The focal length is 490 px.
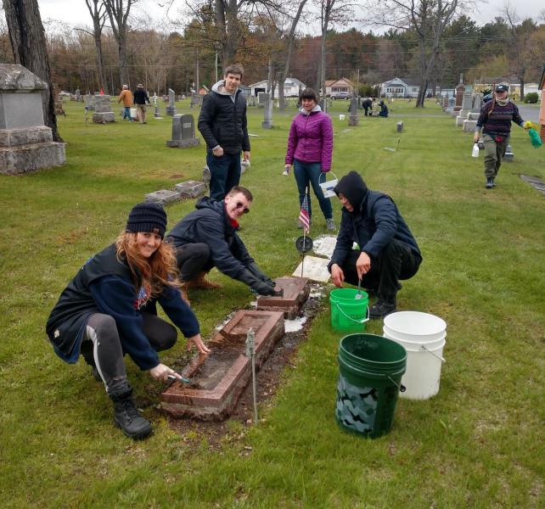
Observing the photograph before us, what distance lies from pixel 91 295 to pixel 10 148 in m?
8.02

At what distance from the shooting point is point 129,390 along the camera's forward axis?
2.81 meters

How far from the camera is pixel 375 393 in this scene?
2.63 metres

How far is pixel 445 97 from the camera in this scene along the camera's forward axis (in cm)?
4512

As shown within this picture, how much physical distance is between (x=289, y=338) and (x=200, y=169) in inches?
314

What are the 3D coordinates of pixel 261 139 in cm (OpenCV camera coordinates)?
(-41, -410, 1756)

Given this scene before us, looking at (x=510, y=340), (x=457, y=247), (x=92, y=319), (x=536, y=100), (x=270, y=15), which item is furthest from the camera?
(x=536, y=100)

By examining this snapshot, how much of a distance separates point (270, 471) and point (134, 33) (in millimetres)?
60150

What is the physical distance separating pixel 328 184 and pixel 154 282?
3874 millimetres

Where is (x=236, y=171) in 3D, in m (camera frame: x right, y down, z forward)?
(-0.50, -1.15, 6.86)

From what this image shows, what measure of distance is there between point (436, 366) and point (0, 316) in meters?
3.53

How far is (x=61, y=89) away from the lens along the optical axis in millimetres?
57250

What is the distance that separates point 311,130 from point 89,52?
58.6 metres

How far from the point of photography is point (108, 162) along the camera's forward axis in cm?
1169

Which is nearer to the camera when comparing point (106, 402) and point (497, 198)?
point (106, 402)

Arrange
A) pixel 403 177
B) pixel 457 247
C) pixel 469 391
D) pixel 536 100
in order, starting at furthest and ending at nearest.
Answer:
pixel 536 100, pixel 403 177, pixel 457 247, pixel 469 391

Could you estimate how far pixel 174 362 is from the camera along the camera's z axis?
362 centimetres

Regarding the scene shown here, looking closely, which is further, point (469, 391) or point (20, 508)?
point (469, 391)

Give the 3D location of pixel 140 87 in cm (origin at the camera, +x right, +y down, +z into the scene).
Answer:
(-607, -768, 2267)

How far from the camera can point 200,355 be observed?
3377 mm

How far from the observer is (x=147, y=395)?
3.19 m

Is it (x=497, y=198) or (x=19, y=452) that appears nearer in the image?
(x=19, y=452)

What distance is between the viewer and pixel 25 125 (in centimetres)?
980
